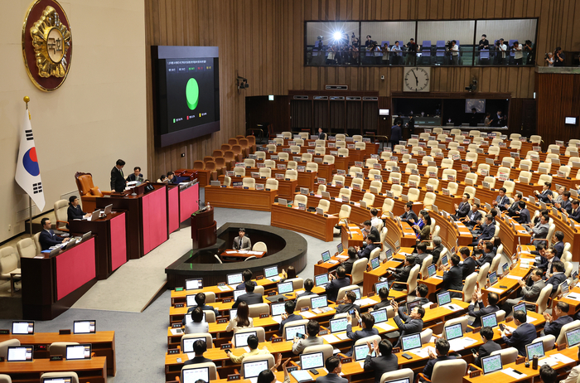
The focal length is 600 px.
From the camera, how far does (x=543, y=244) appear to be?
11.0 metres

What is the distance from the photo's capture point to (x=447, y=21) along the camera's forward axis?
28.5 metres

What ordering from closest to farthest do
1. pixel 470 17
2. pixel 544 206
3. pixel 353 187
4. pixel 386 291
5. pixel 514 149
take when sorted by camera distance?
pixel 386 291
pixel 544 206
pixel 353 187
pixel 514 149
pixel 470 17

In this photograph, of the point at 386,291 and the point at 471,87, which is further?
the point at 471,87

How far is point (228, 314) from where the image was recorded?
9391mm

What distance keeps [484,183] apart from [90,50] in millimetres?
11118

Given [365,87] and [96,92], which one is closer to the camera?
[96,92]

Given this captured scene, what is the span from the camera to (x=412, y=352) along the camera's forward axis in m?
7.62

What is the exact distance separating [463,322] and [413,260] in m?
2.68

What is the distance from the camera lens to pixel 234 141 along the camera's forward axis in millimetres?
24422

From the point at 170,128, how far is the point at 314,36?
11.1m

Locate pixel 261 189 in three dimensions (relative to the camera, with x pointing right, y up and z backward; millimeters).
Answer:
(-858, 62, -18016)

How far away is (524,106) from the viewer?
2620 centimetres

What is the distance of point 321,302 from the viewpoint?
932cm

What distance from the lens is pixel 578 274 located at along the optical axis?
10.9m

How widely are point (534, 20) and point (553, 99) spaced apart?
13.4 ft

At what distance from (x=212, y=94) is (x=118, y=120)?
636 cm

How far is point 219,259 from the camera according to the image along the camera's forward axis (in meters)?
12.8

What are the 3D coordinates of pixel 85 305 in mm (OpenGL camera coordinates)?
(-3714, -2072, -10914)

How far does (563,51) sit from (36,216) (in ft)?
69.4

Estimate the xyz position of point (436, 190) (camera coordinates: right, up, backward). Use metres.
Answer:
(4.09, 0.03, -16.80)

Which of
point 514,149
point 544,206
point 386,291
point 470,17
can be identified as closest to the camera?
point 386,291

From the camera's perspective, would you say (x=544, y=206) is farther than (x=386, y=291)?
Yes
